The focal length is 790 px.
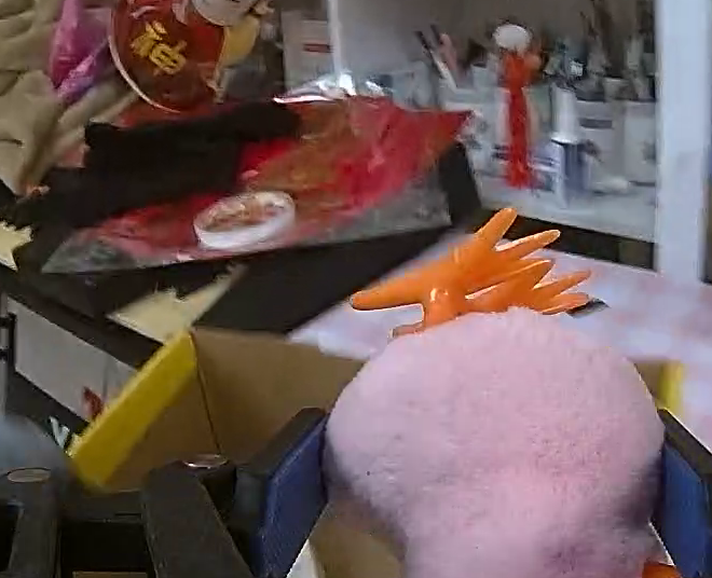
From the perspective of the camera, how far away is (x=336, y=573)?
389mm

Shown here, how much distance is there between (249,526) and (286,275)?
0.550 meters

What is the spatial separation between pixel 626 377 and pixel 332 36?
79.3 cm

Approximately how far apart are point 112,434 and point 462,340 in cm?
25.5

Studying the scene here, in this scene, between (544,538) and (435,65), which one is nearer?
(544,538)

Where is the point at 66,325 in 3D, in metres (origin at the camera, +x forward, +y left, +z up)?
(0.715, 0.270, -0.036)

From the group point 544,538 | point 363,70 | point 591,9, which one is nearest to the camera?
point 544,538

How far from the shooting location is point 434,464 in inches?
4.47

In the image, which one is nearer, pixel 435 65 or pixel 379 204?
pixel 379 204

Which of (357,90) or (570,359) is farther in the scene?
(357,90)

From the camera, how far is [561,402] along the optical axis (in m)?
0.113

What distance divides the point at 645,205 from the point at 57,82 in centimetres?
80.1

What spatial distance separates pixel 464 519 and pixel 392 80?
82.2cm

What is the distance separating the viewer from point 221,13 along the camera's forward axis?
83.8cm

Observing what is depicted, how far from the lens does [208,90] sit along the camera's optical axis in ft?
3.005

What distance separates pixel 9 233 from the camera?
0.857 meters

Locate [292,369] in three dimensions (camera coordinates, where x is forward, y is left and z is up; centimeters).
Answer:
(38.4, 3.1, -3.8)

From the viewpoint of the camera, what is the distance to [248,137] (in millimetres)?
815

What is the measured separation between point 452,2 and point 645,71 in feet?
0.971

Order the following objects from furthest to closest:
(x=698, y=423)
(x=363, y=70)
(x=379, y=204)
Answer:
(x=363, y=70), (x=379, y=204), (x=698, y=423)

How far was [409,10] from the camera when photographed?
0.904m

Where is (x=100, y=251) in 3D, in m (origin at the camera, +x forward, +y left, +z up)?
(0.680, 0.223, 0.030)

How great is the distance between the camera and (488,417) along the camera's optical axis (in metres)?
0.114
